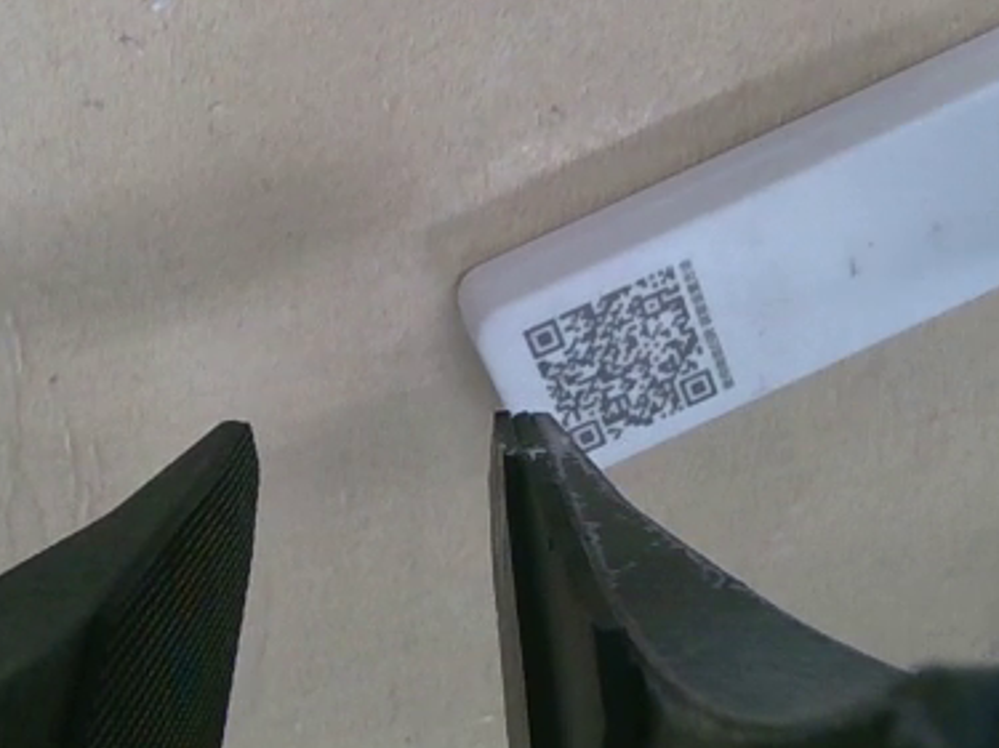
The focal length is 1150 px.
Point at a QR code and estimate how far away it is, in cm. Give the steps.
Pixel: (632, 363)
Opposite edges: (548, 396), (709, 323)
Size in the image = sqrt((709 - 548)^2 + (396 - 323)^2) = 177 px
Real size: about 2.8 cm
Distance = focal length * real size / size in the image = 1150 * 2.8 / 177 = 18.2 cm
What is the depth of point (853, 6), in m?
0.188
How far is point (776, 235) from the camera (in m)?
0.177
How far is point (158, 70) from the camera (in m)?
0.175
